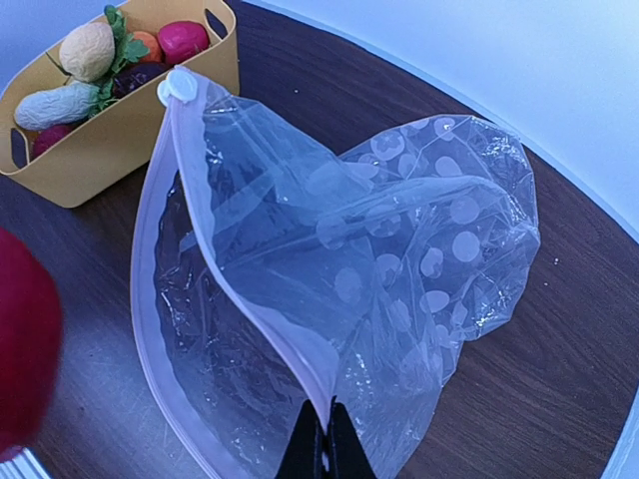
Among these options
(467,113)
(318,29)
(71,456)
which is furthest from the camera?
(318,29)

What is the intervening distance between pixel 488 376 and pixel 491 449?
0.259 ft

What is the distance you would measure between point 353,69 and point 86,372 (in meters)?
0.501

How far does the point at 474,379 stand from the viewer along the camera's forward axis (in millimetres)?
293

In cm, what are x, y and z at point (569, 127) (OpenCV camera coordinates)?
(32.5, -14.6, 35.1)

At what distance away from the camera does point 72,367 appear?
27.9 cm

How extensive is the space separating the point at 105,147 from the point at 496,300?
43.1 cm

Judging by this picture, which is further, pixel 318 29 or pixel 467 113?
pixel 318 29

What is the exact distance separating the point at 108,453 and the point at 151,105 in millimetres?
360

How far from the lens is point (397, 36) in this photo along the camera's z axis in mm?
424

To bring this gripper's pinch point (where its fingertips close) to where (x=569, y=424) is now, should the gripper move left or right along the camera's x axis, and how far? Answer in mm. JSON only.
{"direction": "right", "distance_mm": 275}

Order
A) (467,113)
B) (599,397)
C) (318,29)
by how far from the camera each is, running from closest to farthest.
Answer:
(599,397), (467,113), (318,29)

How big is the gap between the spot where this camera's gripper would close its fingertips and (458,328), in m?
0.248

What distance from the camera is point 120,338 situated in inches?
11.61

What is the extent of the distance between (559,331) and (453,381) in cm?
14.5

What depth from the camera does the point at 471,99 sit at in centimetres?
42.5

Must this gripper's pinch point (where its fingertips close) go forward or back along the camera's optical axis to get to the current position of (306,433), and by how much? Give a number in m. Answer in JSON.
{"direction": "back", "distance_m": 0.019}

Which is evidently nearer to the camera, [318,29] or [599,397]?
[599,397]

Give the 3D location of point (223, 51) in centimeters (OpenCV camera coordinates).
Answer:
(-10.2, -18.7, 29.5)

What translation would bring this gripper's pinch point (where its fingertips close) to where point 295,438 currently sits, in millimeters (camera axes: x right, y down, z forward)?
(-9, -6, -20)

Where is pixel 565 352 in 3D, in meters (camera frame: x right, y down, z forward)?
(0.273, 0.131, 0.301)

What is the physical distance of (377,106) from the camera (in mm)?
405

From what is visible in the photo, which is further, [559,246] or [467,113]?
[467,113]

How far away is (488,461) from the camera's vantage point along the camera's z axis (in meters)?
0.262

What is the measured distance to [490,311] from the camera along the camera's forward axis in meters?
0.312

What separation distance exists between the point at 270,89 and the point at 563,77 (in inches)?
14.79

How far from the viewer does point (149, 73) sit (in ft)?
1.082
